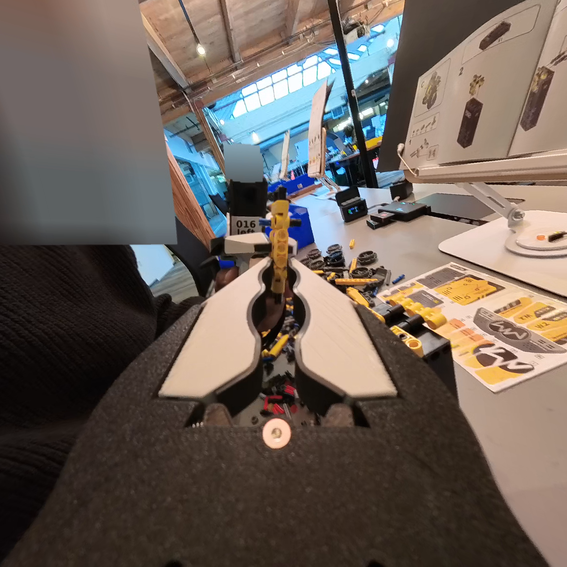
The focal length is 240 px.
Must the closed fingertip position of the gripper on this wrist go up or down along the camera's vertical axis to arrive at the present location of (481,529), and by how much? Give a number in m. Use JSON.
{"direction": "down", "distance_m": 0.056}

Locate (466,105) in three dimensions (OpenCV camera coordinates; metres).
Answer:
(0.208, -0.202, 0.270)

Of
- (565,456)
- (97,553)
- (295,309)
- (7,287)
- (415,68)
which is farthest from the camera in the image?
(415,68)

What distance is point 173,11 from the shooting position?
11.418 ft

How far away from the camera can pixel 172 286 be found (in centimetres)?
390.2

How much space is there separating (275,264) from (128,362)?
8.28 inches

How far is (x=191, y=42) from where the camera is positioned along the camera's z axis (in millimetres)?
4191

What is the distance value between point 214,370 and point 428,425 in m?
0.057

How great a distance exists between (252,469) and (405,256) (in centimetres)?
46.3

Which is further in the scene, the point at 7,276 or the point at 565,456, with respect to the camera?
the point at 7,276

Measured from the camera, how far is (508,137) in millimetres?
235

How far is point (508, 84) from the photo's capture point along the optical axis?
0.230 metres

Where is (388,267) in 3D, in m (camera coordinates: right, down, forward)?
(0.189, -0.028, 0.428)

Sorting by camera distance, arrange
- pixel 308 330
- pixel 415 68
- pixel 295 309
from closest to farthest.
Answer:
pixel 308 330
pixel 295 309
pixel 415 68

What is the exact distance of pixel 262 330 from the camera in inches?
10.54

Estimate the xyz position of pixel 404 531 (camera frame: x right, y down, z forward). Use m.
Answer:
(0.020, 0.041, 0.040)

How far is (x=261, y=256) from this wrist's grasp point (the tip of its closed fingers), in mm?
51

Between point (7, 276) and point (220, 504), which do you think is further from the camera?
point (7, 276)

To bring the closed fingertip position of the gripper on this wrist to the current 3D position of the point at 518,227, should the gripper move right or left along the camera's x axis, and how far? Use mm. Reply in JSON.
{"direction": "right", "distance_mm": 363}

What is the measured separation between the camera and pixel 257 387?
0.073m

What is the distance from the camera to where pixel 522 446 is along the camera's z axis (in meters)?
0.161

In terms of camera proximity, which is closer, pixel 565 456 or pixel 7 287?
pixel 565 456

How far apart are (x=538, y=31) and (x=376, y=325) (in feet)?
1.069

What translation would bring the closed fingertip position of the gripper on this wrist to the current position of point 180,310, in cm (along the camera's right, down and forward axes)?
(-17.1, 6.0, 24.1)

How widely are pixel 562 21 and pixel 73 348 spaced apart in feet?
1.582

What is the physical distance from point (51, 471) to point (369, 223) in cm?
67.4

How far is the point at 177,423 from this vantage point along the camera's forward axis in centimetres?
5.7
